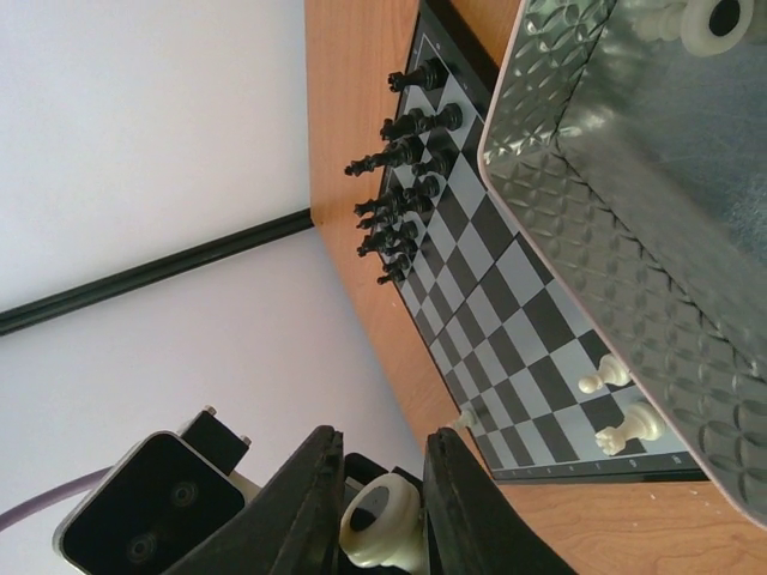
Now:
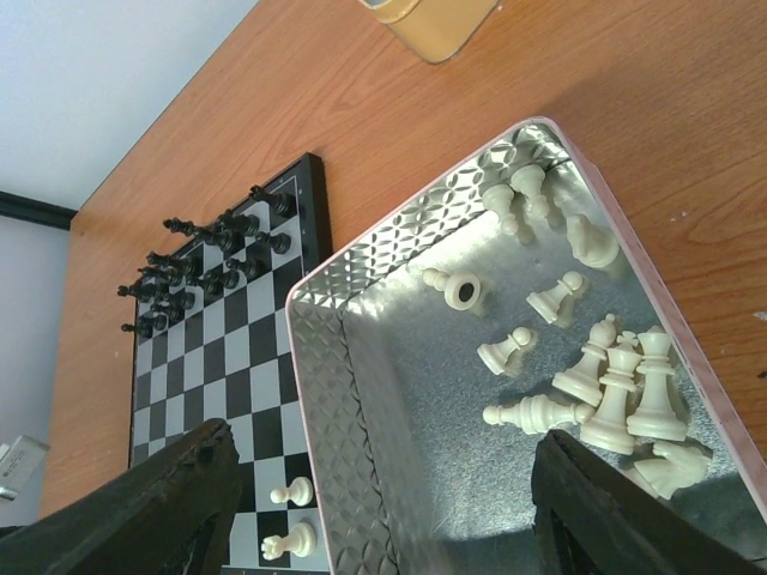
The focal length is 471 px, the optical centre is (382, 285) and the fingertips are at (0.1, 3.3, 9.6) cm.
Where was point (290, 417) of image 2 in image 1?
[559, 296]
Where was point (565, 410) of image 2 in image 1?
out of view
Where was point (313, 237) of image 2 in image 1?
[479, 86]
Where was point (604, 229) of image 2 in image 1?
out of view
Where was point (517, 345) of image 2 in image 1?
out of view
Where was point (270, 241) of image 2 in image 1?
[438, 122]
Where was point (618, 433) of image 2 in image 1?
out of view
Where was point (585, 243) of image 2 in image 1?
out of view
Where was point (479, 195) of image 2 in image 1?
out of view
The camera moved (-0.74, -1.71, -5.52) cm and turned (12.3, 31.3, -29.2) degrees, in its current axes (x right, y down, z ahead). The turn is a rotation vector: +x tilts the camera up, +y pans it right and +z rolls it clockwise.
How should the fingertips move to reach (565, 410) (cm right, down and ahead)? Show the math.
Same point in image 1: out of view, so can't triangulate
Depth ≈ 19.1 cm
Right of the camera = (x - centre x) × depth / focal length = (565 - 382) × 19.1 / 471 = 7.4 cm
Down from the camera = (y - centre y) × depth / focal length = (410 - 285) × 19.1 / 471 = 5.1 cm
From the fingertips = (right, down, depth) - fingertips = (7.4, 5.1, 19.1) - (0.1, 3.3, 9.6) = (7.3, 1.8, 9.5) cm
Between the fingers? no
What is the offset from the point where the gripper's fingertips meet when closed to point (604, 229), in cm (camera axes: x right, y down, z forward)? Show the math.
Same point in image 1: out of view, so can't triangulate
Depth ≈ 19.7 cm
Right of the camera = (x - centre x) × depth / focal length = (604 - 382) × 19.7 / 471 = 9.3 cm
Down from the camera = (y - centre y) × depth / focal length = (229 - 285) × 19.7 / 471 = -2.3 cm
From the fingertips = (right, down, depth) - fingertips = (9.3, -2.3, 19.7) - (0.1, 3.3, 9.6) = (9.2, -5.6, 10.1) cm
Between the fingers? no
